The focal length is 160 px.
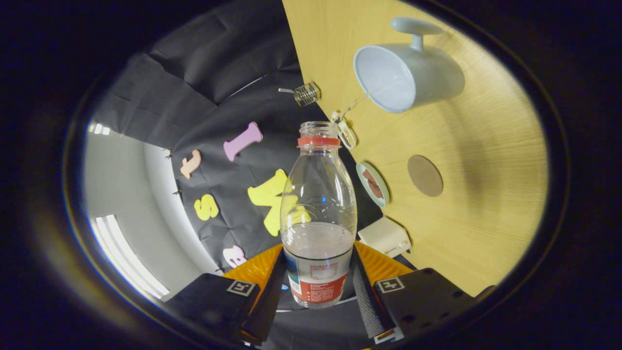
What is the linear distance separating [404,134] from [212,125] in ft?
3.978

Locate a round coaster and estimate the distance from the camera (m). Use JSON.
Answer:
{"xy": [425, 175], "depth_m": 0.252}

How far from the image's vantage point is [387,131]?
0.310 meters

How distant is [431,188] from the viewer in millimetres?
250

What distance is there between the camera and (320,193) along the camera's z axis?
9.8 centimetres

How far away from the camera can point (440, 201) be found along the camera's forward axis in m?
0.235

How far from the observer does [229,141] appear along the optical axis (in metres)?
0.910

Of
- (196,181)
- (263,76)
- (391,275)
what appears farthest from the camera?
(196,181)

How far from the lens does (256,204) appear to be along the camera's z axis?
0.893m

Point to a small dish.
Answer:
(373, 184)

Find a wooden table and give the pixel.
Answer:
[466, 204]

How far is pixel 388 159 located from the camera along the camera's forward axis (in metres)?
0.372

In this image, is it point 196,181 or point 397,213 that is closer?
point 397,213

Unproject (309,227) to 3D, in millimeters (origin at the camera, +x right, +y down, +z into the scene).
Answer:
(-4, 34, 97)

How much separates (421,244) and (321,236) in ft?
1.607

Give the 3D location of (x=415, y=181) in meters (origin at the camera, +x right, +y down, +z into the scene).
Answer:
(0.216, 0.000, 0.299)

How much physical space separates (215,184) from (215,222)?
32.7 centimetres

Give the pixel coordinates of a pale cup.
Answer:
[403, 77]

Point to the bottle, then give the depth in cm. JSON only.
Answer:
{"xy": [318, 214], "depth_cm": 9.7}

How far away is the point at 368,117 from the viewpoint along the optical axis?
0.351m

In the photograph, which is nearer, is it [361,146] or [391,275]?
[391,275]

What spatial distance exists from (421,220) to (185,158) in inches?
62.25
